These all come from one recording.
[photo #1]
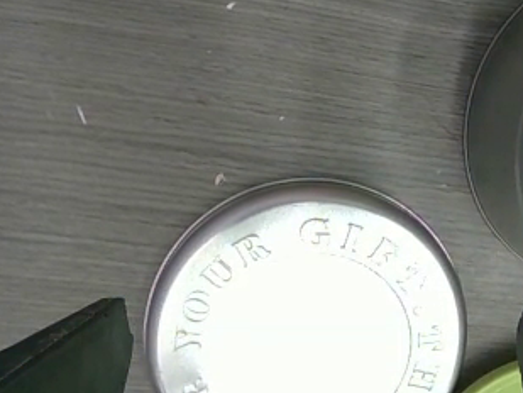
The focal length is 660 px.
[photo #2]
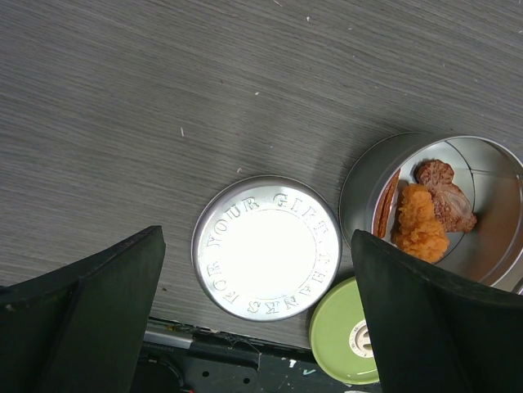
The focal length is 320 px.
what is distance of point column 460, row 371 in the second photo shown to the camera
about 2.8 in
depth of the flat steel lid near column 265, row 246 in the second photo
about 10.8 in
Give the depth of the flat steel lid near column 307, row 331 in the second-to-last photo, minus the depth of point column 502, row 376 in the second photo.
8.0 in
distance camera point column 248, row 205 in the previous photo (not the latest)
about 10.1 in
